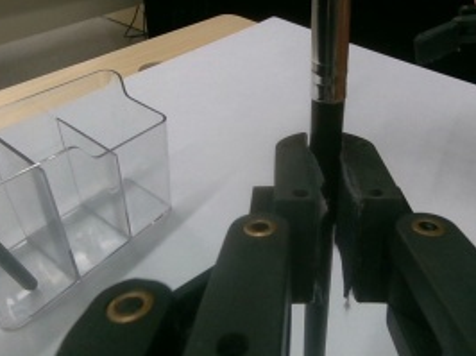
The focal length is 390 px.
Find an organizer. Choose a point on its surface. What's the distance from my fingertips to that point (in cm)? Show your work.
Where the fingertips would meet: pixel (318, 167), depth ≈ 11.4 cm
Organizer: pixel (51, 165), depth ≈ 19.3 cm
Forward = object depth - fingertip depth = 19.3 - 11.4 = 7.9 cm
Right of the fingertips ≈ -12.7 cm
Down from the fingertips ≈ 0.5 cm
Distance = sqrt(forward^2 + right^2 + down^2) = sqrt(7.9^2 + (-12.7)^2 + 0.5^2) = 15.0 cm
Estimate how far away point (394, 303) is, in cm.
7.6
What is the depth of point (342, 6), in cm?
7.7
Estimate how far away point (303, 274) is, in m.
0.078
